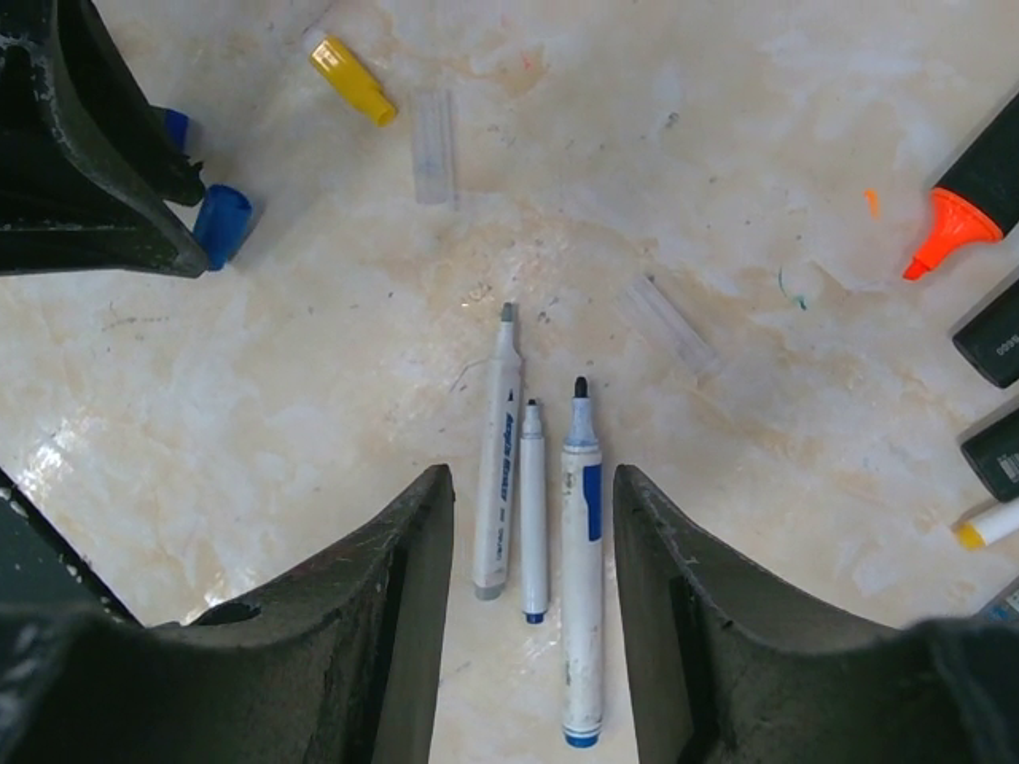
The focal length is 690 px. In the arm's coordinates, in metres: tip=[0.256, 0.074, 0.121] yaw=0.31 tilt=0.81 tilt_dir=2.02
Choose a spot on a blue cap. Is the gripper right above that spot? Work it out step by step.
Blue cap: at (226, 207)
Where the gripper would land: (579, 426)
Gap right in the image ≈ -0.132 m
Gap up in the image ≈ 0.080 m
Image right, in the arm's axes = (cos(yaw), sin(yaw)) = (cos(0.31), sin(0.31)) = (0.952, 0.305)
Image up, in the arm's axes = (-sin(yaw), cos(yaw)) = (-0.305, 0.952)
Move = gap right × image right + gap up × image up = -0.132 × (0.952, 0.305) + 0.080 × (-0.305, 0.952) = (-0.150, 0.036) m
Goal = tip + move = (0.256, 0.074) + (-0.150, 0.036) = (0.106, 0.110) m
Distance to move = √((-0.150)² + 0.036²) = 0.154 m
Lined up (within 0.02 m)? 0.154 ≥ 0.02, so no
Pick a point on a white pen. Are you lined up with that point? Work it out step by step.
White pen: at (503, 406)
Where the gripper would land: (579, 426)
Gap right in the image ≈ -0.027 m
Gap up in the image ≈ 0.007 m
Image right, in the arm's axes = (cos(yaw), sin(yaw)) = (cos(0.31), sin(0.31)) = (0.952, 0.305)
Image up, in the arm's axes = (-sin(yaw), cos(yaw)) = (-0.305, 0.952)
Move = gap right × image right + gap up × image up = -0.027 × (0.952, 0.305) + 0.007 × (-0.305, 0.952) = (-0.028, -0.002) m
Goal = tip + move = (0.256, 0.074) + (-0.028, -0.002) = (0.228, 0.072) m
Distance to move = √((-0.028)² + (-0.002)²) = 0.028 m
Lined up (within 0.02 m)? 0.028 ≥ 0.02, so no
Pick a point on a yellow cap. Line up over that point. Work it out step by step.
Yellow cap: at (335, 62)
Where the gripper would land: (579, 426)
Gap right in the image ≈ -0.089 m
Gap up in the image ≈ 0.131 m
Image right, in the arm's axes = (cos(yaw), sin(yaw)) = (cos(0.31), sin(0.31)) = (0.952, 0.305)
Image up, in the arm's axes = (-sin(yaw), cos(yaw)) = (-0.305, 0.952)
Move = gap right × image right + gap up × image up = -0.089 × (0.952, 0.305) + 0.131 × (-0.305, 0.952) = (-0.125, 0.098) m
Goal = tip + move = (0.256, 0.074) + (-0.125, 0.098) = (0.131, 0.172) m
Distance to move = √((-0.125)² + 0.098²) = 0.159 m
Lined up before the move (within 0.02 m)? 0.159 ≥ 0.02, so no
